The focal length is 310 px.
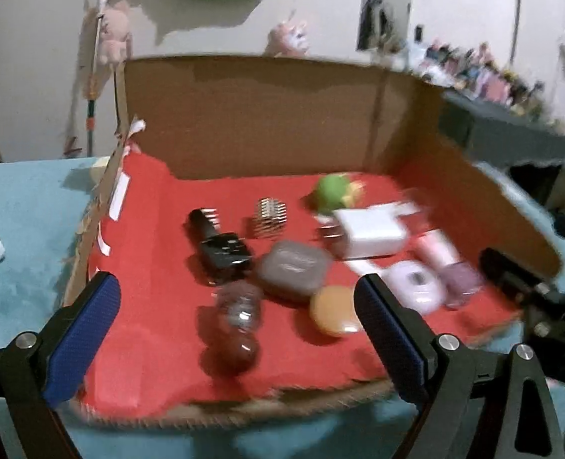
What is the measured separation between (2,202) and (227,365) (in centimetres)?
31.3

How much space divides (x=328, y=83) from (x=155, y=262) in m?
0.247

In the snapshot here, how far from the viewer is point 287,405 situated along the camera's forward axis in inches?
5.21

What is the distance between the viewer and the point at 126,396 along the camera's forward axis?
0.429 ft

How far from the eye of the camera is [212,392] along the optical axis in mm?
155

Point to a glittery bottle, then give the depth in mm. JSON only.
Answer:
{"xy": [238, 324], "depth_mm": 172}

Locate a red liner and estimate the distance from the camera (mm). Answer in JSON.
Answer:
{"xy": [158, 272], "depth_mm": 209}

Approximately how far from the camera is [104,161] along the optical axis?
34.1cm

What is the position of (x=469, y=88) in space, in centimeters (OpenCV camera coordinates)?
(99.1, -66.1, 124.6)

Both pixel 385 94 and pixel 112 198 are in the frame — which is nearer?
pixel 112 198

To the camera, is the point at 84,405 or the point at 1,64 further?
the point at 1,64

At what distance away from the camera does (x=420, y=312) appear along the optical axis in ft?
0.666

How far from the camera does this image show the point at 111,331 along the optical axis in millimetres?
151

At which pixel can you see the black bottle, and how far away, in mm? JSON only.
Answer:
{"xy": [221, 252], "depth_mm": 221}

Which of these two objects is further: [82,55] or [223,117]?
[82,55]

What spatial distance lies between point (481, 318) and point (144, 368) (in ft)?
0.852

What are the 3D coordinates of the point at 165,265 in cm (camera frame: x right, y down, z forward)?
(-8.6, 2.8, 21.9)

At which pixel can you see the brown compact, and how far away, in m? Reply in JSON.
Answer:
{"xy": [291, 269], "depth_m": 0.217}

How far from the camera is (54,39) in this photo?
2.668 feet

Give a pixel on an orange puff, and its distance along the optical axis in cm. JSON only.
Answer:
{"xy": [333, 312], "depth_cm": 19.4}

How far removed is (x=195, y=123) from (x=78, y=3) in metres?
1.129

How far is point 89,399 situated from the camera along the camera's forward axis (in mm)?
109
